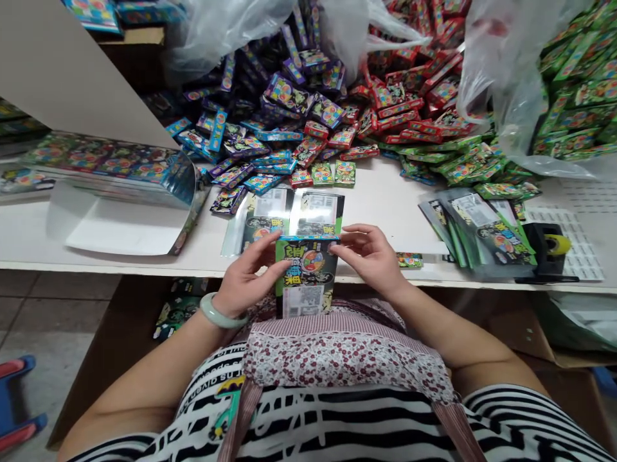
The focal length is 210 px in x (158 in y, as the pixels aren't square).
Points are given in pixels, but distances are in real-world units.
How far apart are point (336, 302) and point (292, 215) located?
22.9 cm

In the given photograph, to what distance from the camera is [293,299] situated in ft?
1.007

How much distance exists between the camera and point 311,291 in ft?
0.995

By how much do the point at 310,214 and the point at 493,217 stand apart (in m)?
0.361

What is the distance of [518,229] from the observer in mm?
388

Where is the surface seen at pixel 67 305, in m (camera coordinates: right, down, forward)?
(-1.093, 0.447, 0.982)

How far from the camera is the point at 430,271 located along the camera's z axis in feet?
1.268

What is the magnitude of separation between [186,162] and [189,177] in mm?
31

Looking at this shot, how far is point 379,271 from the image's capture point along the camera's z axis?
0.250 m

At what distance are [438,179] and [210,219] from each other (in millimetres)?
504

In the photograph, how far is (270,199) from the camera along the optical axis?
42.0 cm

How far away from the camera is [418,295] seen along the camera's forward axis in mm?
259

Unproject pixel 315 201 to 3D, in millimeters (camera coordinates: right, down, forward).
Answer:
(15, -80, 428)

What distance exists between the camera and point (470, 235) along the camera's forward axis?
1.260 ft

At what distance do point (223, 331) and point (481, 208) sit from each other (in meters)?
0.522

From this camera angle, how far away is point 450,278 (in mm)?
376

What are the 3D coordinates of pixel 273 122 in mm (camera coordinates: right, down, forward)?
(-74, -308, 450)
